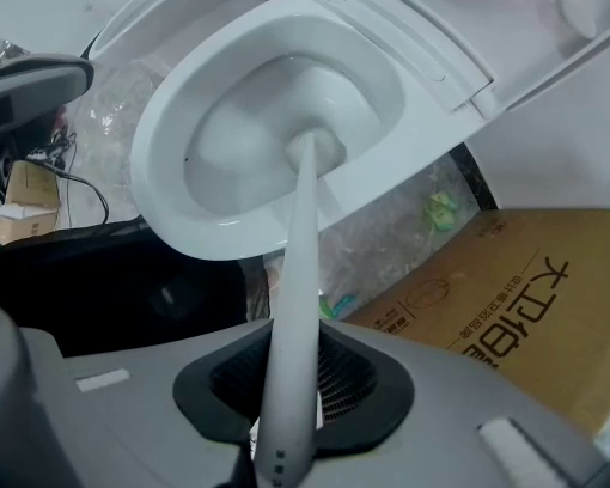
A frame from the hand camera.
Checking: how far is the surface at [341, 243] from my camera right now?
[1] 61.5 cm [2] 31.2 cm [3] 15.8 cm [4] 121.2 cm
1
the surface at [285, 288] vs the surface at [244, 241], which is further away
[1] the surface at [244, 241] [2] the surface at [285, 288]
1
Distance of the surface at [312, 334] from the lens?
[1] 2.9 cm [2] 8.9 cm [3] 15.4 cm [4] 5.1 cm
2
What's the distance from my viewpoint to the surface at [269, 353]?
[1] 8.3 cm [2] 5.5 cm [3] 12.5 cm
1
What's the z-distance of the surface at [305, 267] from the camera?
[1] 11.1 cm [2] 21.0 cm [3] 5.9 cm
1
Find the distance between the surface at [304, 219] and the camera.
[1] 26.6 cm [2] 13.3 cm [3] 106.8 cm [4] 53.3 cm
2
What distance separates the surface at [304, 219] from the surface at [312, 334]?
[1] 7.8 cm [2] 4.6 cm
1
